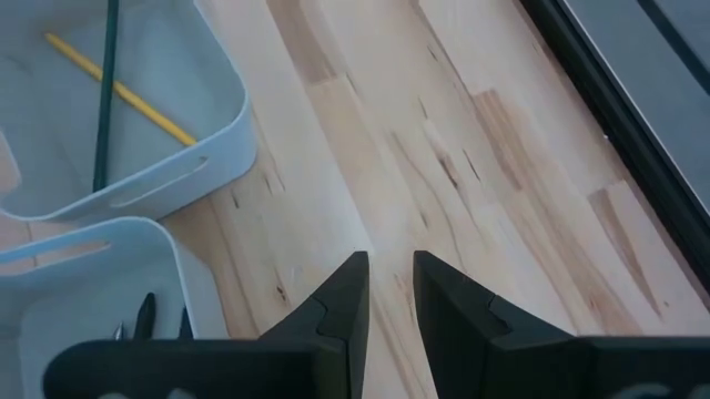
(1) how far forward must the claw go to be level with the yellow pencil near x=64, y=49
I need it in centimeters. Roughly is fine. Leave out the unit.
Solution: 21
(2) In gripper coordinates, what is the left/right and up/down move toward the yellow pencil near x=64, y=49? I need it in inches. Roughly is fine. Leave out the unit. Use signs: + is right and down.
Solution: (-10, -3)
